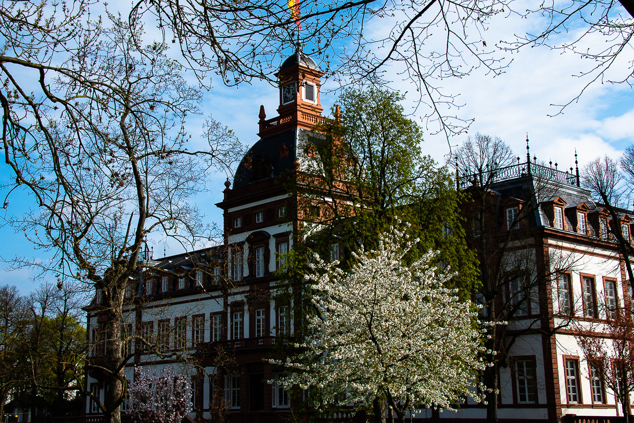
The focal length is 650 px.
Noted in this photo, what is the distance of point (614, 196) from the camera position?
29672 mm

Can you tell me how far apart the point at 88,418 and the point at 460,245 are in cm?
3324

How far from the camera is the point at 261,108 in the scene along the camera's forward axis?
44.7 meters

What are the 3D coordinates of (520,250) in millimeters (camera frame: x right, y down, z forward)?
(9787, 1867, 31062)

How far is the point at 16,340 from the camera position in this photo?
129ft

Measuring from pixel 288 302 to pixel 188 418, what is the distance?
56.6 ft

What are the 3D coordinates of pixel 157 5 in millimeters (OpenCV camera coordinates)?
(-1750, -2259, 7078)

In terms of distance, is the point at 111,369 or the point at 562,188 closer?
the point at 111,369

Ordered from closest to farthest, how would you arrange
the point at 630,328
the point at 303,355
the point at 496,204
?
the point at 303,355
the point at 630,328
the point at 496,204

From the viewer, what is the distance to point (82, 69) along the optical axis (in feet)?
26.2

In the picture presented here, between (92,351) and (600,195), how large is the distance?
23585 mm

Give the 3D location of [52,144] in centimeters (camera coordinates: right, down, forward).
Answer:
(-312, -79, 760)

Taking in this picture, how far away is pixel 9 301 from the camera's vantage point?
51.8 metres

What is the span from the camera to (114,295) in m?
15.0

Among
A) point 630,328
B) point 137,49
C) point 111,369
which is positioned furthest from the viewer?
point 630,328

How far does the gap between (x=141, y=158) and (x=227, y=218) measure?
31854 millimetres

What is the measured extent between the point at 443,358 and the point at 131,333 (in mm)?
9610

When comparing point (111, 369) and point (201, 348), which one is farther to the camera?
point (201, 348)

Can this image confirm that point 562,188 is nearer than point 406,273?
No

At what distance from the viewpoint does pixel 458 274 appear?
24125 mm

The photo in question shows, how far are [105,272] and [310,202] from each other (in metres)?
12.8

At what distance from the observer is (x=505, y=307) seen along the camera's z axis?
96.3 ft

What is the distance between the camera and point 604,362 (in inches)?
1121
